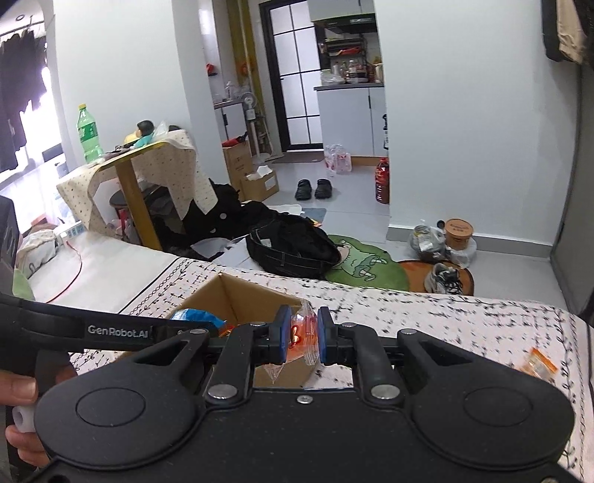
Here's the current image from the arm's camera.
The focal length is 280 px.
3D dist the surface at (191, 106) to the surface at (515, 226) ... 1.87 m
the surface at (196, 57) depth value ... 1.35 m
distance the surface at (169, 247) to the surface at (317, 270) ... 0.90 m
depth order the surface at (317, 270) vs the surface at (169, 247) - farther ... the surface at (169, 247)
